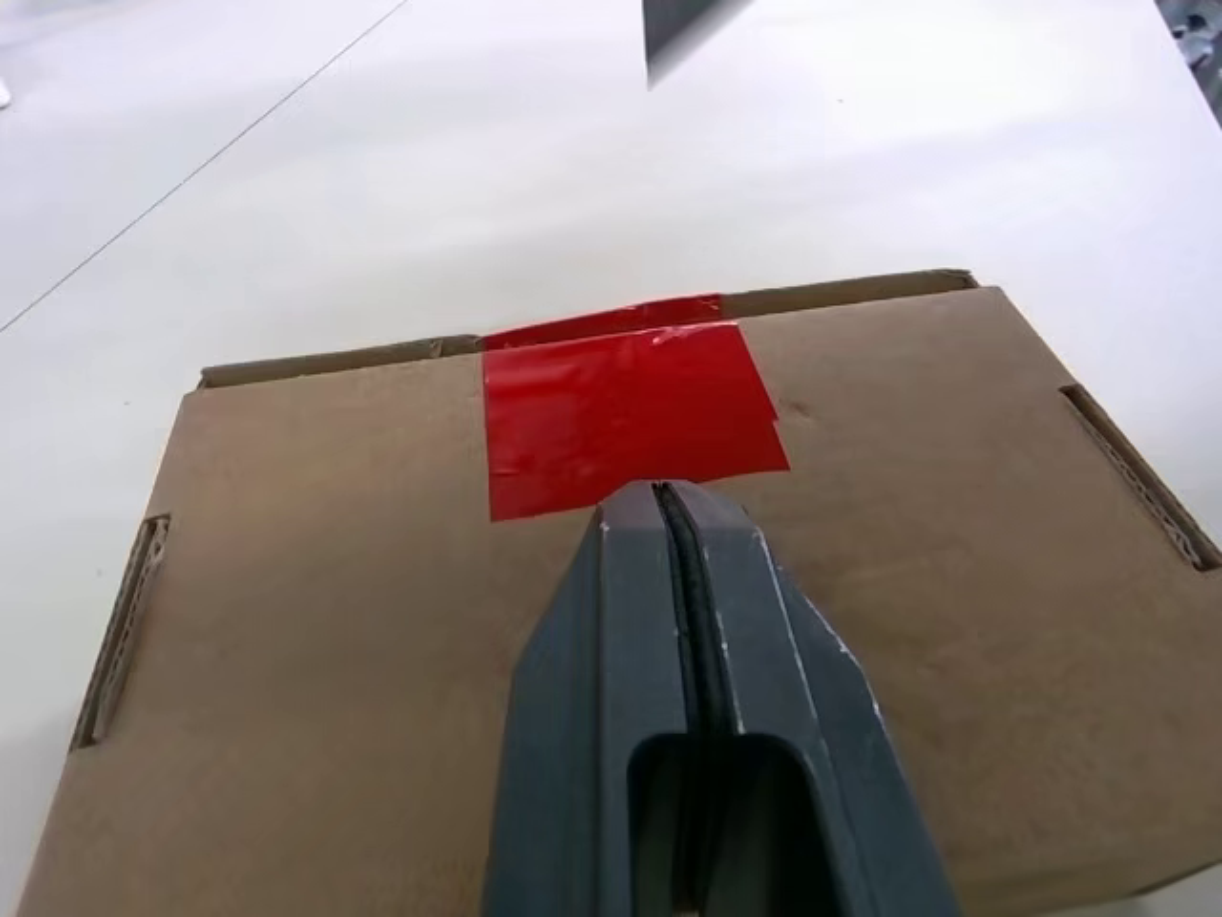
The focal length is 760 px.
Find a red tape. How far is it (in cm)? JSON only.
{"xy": [592, 415], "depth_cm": 11.5}
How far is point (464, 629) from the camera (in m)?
0.099
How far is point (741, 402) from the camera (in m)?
0.115
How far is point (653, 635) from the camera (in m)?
0.063
